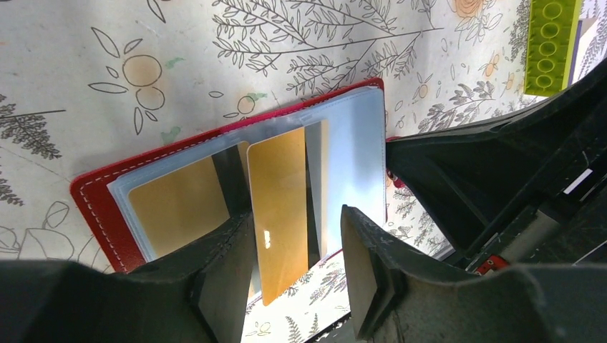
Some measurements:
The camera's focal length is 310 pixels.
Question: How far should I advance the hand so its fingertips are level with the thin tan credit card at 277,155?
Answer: 1.4 centimetres

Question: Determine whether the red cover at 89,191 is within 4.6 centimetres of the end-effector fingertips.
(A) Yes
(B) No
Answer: B

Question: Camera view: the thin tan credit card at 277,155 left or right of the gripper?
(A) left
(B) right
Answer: A

